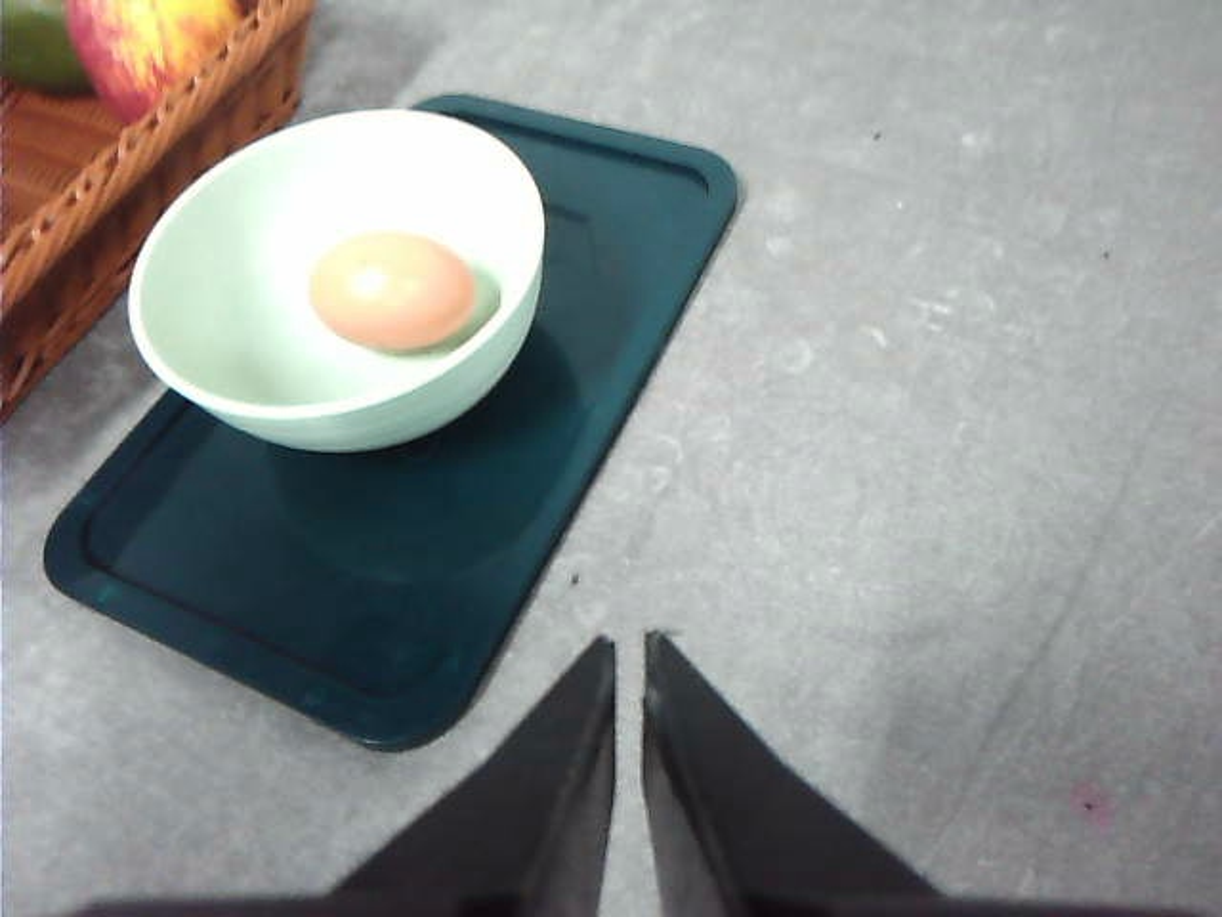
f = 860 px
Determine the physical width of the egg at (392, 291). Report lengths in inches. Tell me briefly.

A grasp on the egg at (392, 291) requires a jaw opening of about 2 inches.

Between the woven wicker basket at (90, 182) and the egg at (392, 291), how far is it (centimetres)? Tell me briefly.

Between the egg at (392, 291) and the woven wicker basket at (90, 182), the distance is 12 centimetres.

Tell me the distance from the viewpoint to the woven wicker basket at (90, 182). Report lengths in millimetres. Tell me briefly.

The woven wicker basket at (90, 182) lies at roughly 305 millimetres from the camera.

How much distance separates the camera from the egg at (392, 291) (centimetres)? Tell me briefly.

The camera is separated from the egg at (392, 291) by 30 centimetres.

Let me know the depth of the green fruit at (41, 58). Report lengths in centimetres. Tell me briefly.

From the lens, the green fruit at (41, 58) is about 39 centimetres away.

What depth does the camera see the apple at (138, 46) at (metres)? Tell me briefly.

The range from the camera to the apple at (138, 46) is 0.34 metres.

